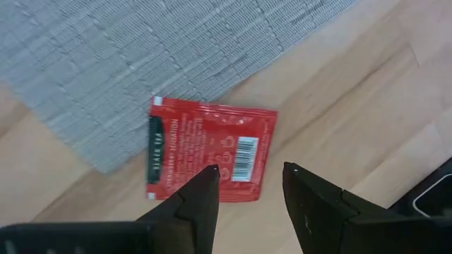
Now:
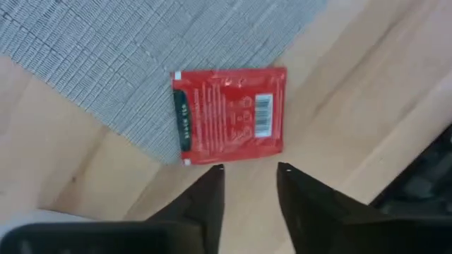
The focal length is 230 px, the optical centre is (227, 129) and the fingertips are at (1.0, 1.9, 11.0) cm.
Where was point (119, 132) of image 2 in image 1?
[44, 120]
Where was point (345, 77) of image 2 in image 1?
[319, 117]
